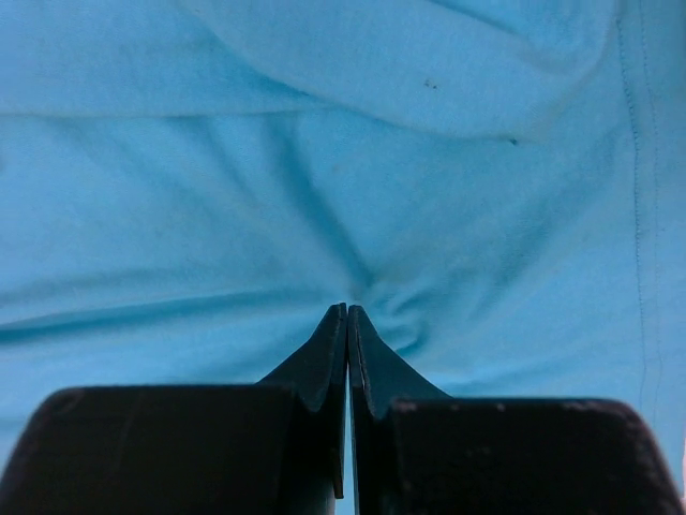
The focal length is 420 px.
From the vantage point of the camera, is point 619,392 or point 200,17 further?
point 619,392

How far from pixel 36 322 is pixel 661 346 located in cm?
27.0

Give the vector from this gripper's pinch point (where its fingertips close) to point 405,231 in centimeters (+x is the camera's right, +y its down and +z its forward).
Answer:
(2.1, -3.0, 0.7)

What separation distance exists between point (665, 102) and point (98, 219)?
0.200 metres

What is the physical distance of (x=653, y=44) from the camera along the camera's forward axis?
0.423 feet

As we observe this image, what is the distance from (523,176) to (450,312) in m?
0.060

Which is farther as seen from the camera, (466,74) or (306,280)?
(306,280)

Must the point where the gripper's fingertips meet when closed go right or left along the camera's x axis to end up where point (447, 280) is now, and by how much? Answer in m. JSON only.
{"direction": "right", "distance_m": 0.039}

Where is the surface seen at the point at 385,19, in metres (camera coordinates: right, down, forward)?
(0.009, -0.069, 0.118)

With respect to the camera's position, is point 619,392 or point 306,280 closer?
point 306,280

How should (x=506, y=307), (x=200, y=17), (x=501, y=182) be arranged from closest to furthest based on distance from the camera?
(x=200, y=17)
(x=501, y=182)
(x=506, y=307)

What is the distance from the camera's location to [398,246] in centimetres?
16.0

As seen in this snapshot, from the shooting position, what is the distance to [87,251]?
0.516 feet

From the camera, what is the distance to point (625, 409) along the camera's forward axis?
33 mm

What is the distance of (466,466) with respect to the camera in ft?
0.099

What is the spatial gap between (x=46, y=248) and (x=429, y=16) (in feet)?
0.509

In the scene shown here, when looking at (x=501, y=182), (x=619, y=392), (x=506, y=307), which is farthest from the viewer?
(x=619, y=392)

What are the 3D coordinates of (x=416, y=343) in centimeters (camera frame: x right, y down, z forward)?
(2.8, 3.4, 18.0)

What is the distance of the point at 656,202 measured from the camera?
0.155 m

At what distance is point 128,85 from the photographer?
0.127 meters

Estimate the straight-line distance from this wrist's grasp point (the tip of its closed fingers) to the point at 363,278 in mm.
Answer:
22

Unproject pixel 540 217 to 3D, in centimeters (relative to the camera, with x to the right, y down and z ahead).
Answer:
(7.0, -1.7, 15.5)

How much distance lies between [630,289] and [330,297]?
0.406 ft

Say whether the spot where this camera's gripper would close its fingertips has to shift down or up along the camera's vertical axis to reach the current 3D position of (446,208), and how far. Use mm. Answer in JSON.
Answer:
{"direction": "up", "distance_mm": 38}

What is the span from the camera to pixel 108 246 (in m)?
0.157

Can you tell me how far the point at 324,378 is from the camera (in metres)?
0.083

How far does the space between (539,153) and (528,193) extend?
1.4 cm
